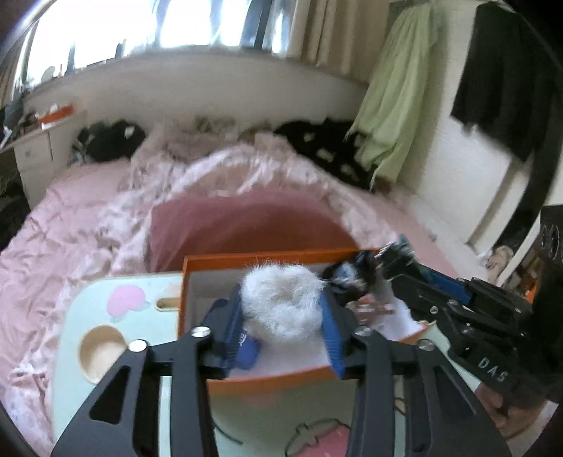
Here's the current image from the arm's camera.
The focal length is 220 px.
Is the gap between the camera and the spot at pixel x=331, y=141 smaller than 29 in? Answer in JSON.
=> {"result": false}
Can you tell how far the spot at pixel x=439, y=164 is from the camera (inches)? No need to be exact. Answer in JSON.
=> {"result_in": 29}
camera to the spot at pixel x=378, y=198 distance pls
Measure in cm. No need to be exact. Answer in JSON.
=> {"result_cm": 101}
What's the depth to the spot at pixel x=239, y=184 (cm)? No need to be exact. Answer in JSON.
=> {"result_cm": 55}
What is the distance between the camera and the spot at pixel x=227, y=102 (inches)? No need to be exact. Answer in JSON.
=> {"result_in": 39}
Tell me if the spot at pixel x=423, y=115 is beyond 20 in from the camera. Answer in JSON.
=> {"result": true}
